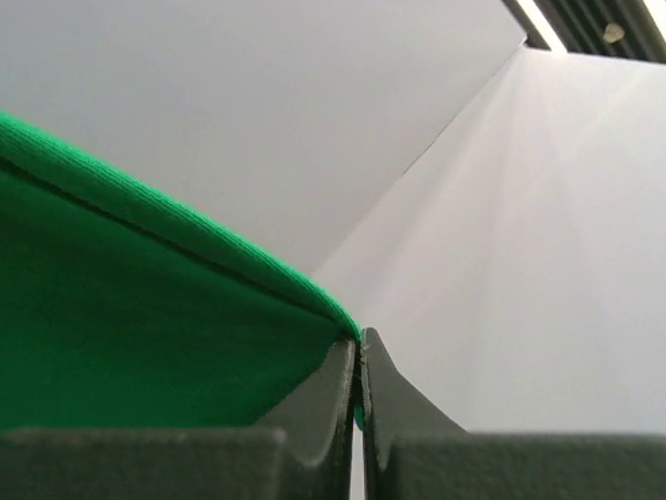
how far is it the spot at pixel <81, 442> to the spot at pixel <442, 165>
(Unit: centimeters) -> 68.0 cm.
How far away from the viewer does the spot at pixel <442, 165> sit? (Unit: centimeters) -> 68.4 cm.
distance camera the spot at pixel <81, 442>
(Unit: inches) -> 1.4 in.
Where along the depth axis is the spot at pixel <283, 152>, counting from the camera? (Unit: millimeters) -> 706 mm.
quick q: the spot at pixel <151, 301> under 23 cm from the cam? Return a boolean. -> True
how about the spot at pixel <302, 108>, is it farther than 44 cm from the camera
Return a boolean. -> True
